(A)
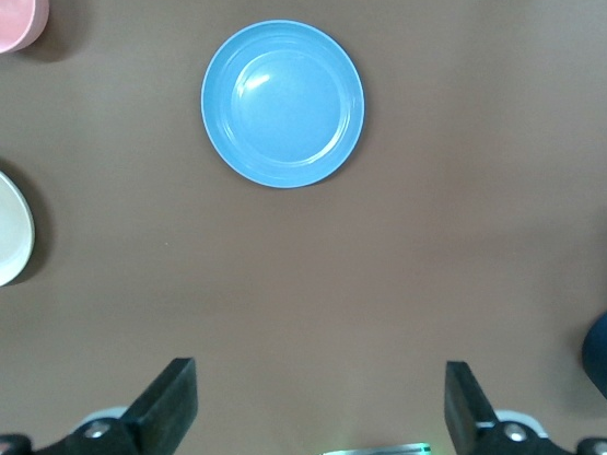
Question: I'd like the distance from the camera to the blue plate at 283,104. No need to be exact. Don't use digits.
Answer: five hundred twenty-eight millimetres

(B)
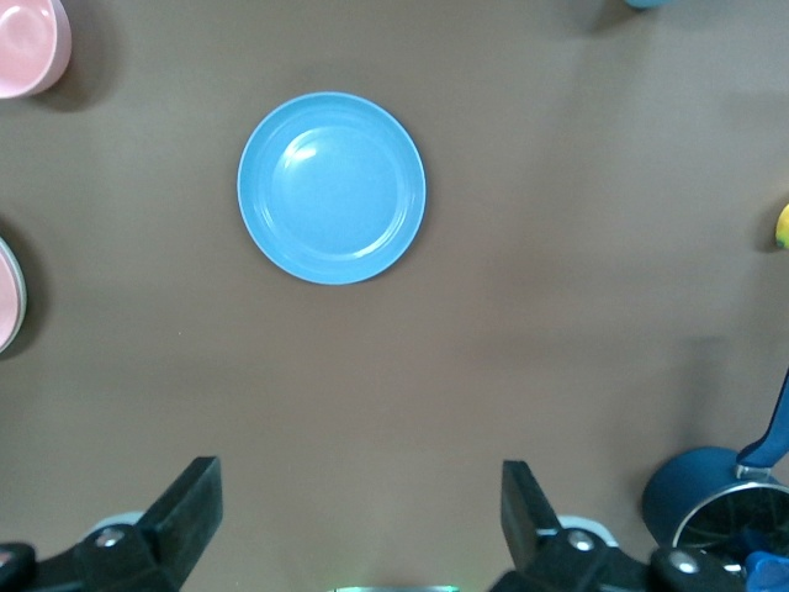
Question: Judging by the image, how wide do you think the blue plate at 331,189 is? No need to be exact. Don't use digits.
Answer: two hundred millimetres

